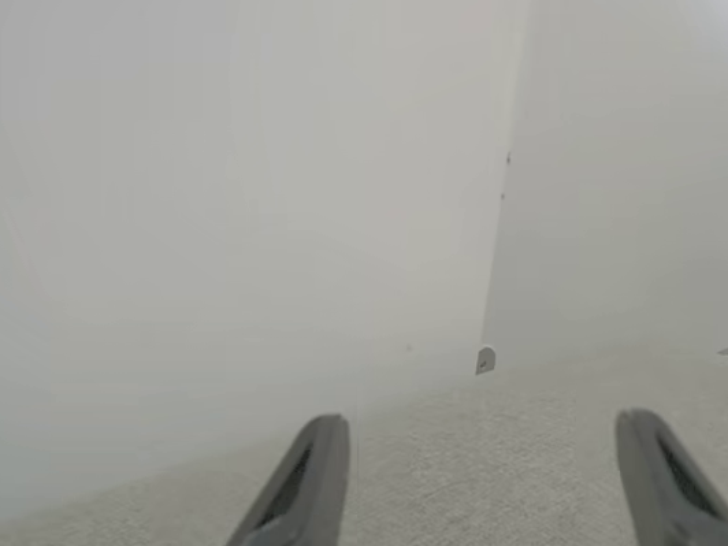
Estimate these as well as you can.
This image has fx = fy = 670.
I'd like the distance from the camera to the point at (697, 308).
1.04 meters.

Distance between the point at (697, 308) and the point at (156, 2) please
Around 0.93 meters, point to point.

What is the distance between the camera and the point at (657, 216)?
About 0.87 meters.

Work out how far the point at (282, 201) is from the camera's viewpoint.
It's roughly 0.50 meters from the lens.

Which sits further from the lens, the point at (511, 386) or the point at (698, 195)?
My answer is the point at (698, 195).

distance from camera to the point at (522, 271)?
I'd estimate 0.71 meters.

